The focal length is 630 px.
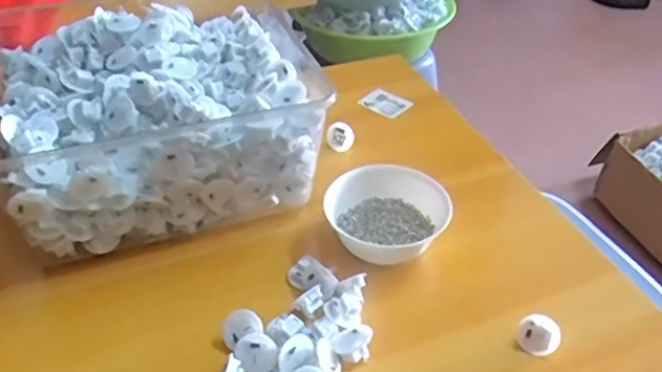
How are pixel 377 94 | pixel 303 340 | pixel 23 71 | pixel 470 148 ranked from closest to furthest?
pixel 303 340 < pixel 23 71 < pixel 470 148 < pixel 377 94

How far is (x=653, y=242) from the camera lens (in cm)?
118.1

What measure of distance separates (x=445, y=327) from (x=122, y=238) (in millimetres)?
308

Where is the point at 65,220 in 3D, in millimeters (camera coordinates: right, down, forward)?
(-223, 29, 545)

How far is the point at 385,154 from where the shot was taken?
74.6 centimetres

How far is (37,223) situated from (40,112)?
11.5cm

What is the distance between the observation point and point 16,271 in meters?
0.57

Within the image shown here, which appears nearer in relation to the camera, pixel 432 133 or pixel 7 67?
pixel 7 67

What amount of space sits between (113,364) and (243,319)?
107 mm

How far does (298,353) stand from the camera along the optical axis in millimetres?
497

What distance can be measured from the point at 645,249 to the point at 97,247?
3.355 ft

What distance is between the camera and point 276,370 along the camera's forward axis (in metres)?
0.49

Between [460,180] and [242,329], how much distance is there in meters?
0.30

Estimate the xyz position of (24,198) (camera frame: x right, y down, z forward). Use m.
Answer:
(-0.243, 0.009, 0.514)

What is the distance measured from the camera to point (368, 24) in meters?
1.15

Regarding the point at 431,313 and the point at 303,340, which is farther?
the point at 431,313

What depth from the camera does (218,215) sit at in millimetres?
605

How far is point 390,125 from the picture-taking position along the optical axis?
2.528ft

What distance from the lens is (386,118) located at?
77.5 cm

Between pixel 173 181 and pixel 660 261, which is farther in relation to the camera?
pixel 660 261

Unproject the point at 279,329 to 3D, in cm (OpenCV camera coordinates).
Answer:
(-4.1, 11.6, 51.9)

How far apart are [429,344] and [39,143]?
366 millimetres

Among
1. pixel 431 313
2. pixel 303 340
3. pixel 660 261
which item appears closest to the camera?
pixel 303 340
